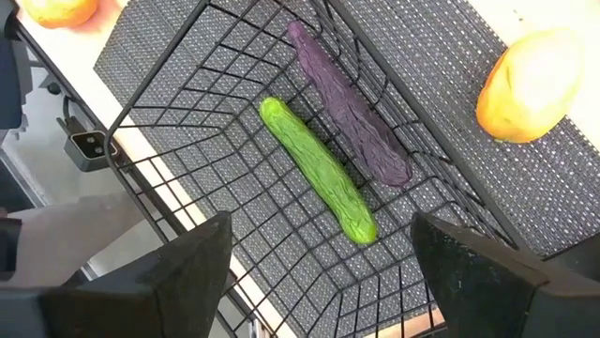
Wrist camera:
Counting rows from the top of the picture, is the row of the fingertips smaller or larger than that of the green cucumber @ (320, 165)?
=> Larger
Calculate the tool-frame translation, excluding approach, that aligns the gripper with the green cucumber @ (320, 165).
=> 1.1 cm to the right; 4.0 cm down
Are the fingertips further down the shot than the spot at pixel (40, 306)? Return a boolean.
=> False
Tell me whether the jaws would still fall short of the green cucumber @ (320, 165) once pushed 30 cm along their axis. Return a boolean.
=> False
